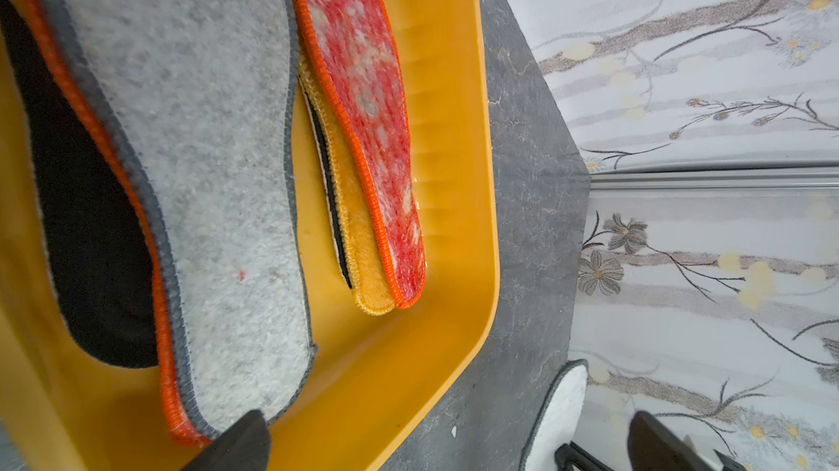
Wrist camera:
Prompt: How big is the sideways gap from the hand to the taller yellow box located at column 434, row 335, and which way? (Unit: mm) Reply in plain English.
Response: The left-right offset of the taller yellow box with respect to the end effector is 13 mm to the left.

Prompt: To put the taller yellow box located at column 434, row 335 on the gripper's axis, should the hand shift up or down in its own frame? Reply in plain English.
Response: In the gripper's frame, pointing straight at the taller yellow box located at column 434, row 335 requires the gripper to move down.

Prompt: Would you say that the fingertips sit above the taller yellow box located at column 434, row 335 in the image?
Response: No.

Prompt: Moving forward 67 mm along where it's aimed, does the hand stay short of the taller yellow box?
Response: yes

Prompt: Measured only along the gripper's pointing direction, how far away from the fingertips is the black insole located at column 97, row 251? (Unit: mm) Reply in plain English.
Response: Along the gripper's pointing direction, the black insole located at column 97, row 251 lies ahead of the fingertips by 58 mm.

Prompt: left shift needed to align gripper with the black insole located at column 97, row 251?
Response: yes

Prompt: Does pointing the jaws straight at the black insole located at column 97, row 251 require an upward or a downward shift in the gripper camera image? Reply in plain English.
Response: From the wrist cam's viewpoint, getting the tool on the black insole located at column 97, row 251 means going up.

